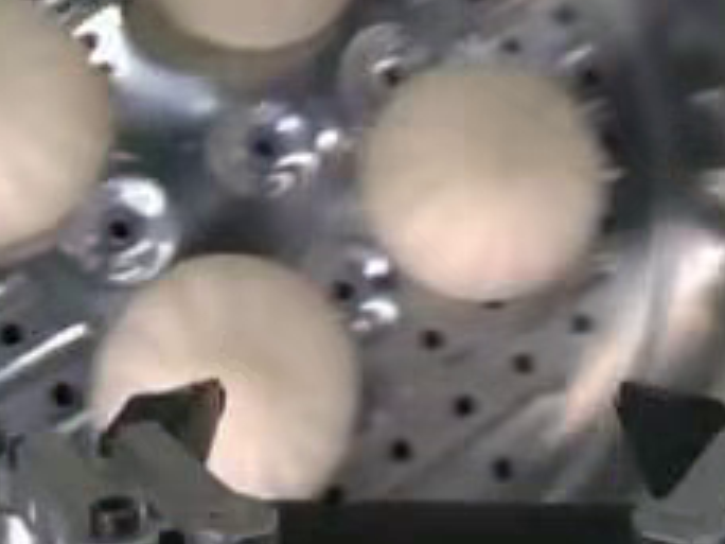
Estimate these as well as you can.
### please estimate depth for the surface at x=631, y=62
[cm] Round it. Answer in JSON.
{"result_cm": 36}

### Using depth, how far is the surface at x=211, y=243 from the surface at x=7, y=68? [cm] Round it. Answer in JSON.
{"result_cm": 8}

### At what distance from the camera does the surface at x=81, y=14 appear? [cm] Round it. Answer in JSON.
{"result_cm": 33}

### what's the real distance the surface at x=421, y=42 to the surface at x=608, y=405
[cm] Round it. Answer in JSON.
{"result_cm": 14}

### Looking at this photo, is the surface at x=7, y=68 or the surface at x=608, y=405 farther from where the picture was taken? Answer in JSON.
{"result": "surface at x=608, y=405"}

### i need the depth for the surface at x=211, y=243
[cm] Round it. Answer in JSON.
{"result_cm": 33}

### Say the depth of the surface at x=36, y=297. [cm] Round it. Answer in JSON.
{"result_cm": 32}

